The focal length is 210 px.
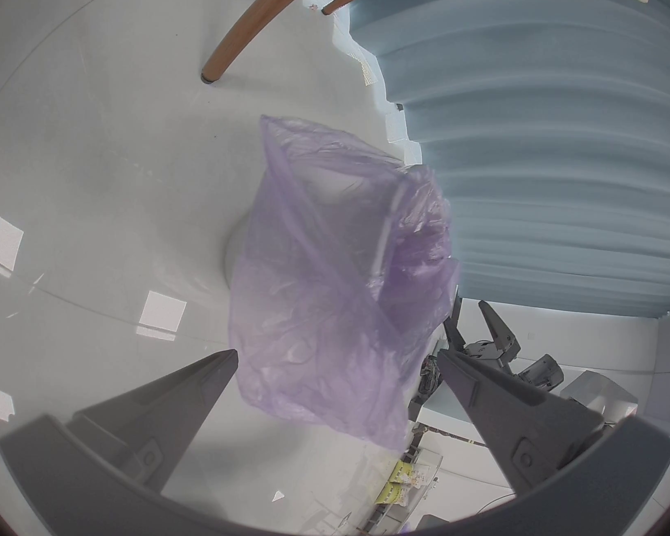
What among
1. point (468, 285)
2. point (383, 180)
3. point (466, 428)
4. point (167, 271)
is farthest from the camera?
point (468, 285)

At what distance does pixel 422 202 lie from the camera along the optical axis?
0.684ft

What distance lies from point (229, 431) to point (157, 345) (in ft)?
0.69

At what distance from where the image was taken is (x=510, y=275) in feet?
4.66

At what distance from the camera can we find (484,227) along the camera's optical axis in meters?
1.02

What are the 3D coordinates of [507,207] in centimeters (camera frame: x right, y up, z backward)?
(81.9, 27.1, -80.4)

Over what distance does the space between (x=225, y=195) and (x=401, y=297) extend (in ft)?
0.87

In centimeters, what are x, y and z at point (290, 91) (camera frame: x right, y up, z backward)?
(-8.0, 31.7, -30.2)

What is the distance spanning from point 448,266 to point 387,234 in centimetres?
17.6

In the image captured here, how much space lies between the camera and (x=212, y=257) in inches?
10.24

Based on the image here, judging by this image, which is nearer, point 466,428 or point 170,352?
point 170,352

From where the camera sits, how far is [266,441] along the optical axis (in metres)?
0.37

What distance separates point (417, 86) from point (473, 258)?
1336 mm

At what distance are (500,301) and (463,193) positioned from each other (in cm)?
195.2

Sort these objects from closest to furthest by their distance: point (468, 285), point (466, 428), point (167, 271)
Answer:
point (167, 271) → point (466, 428) → point (468, 285)

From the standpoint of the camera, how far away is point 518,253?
110.4 centimetres

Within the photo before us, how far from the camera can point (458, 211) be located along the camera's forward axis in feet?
3.27

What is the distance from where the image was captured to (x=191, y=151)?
0.21 metres

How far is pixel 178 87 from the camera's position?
0.558 ft

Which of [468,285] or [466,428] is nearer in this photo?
[466,428]

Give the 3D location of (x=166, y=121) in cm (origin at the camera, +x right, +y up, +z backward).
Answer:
(-20.4, 17.2, -17.5)

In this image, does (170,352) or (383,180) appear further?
(170,352)

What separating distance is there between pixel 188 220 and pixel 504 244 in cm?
149.2
